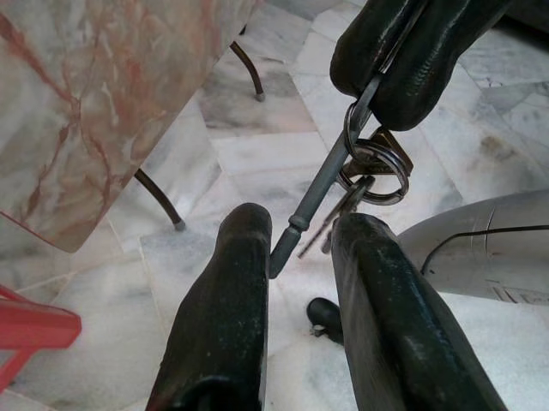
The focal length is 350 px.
> Need the closer of the surface at x=183, y=46 and the surface at x=128, y=80 to the camera.
surface at x=128, y=80
> Need the closer of the surface at x=22, y=59 and the surface at x=170, y=207 to the camera.
surface at x=22, y=59
> Need the closer of the surface at x=301, y=86 and the surface at x=96, y=86 to the camera.
surface at x=96, y=86
> Camera distance of the surface at x=354, y=365? Measure in m. Leave out the unit.
0.074
> Determine the distance from the surface at x=170, y=207 to the surface at x=96, y=86. Measure in m. Leave out the unit.
0.362
> In three-dimensional space, how far apart are the surface at x=128, y=80 and the surface at x=354, y=365? Measure in m. Leave out the unit.
0.566
> Determine the distance from the surface at x=301, y=86 to the surface at x=22, y=59. Measure in m. Leave out the unit.
0.833
